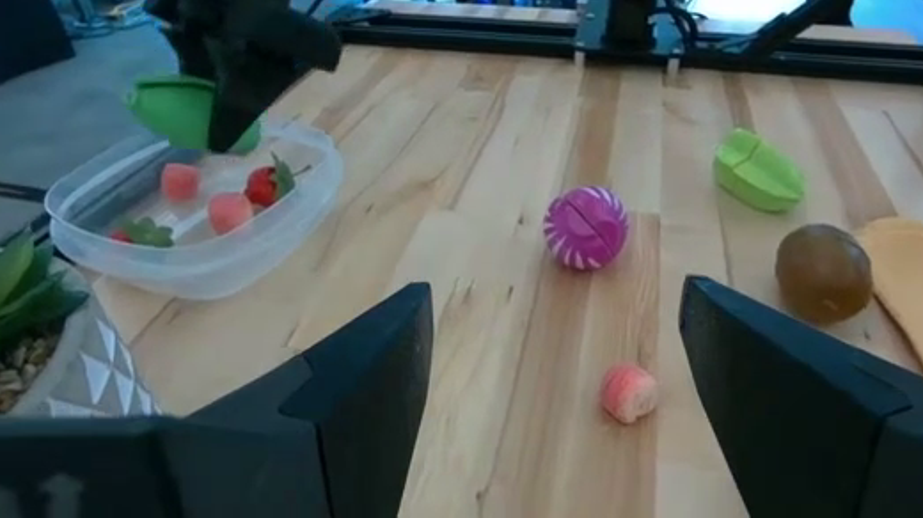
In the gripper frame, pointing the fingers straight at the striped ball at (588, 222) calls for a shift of 4 cm right and 8 cm down.
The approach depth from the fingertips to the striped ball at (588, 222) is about 25 cm.
